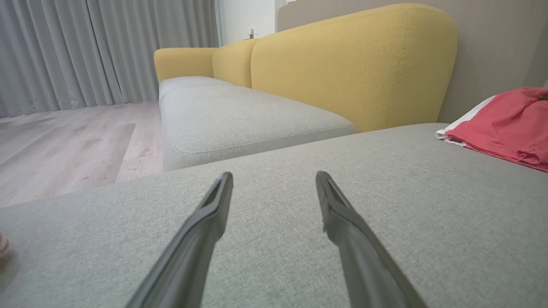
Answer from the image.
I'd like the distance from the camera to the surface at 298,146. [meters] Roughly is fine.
about 0.4 meters
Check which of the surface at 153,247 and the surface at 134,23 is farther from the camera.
the surface at 134,23
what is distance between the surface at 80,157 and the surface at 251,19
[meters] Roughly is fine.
about 1.8 meters
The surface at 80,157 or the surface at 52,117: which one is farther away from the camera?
the surface at 52,117
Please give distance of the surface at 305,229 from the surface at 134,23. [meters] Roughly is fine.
about 3.7 meters
